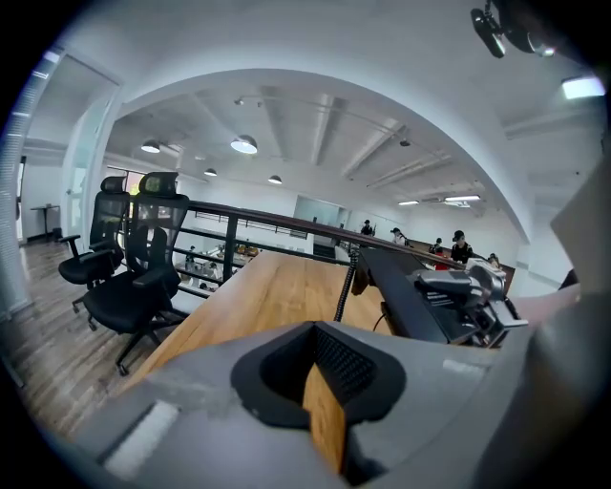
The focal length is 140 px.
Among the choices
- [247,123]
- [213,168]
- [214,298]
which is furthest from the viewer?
[213,168]

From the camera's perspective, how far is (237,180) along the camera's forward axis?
4.846 metres

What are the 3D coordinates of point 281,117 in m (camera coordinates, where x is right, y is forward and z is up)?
(-0.633, 2.915, 3.355)

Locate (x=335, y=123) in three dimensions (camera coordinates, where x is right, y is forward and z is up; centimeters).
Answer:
(72.9, 284.7, 307.6)

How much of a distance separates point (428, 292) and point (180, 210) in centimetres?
115.7

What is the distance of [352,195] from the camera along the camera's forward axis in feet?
18.247

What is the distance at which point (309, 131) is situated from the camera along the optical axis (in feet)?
11.001

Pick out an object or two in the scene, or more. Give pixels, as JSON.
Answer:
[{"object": "telephone", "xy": [410, 299]}]

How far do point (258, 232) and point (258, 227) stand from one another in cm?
20.9

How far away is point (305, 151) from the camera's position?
450.2 cm

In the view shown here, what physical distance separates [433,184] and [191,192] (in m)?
8.538

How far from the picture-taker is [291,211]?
538.9 cm

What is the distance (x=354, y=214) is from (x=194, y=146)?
6394 mm

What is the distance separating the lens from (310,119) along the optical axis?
2851 mm

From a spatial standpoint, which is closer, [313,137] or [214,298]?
[214,298]

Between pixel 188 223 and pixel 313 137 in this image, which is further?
pixel 188 223

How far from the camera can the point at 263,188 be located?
5090 mm

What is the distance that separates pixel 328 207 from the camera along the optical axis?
5.809 meters
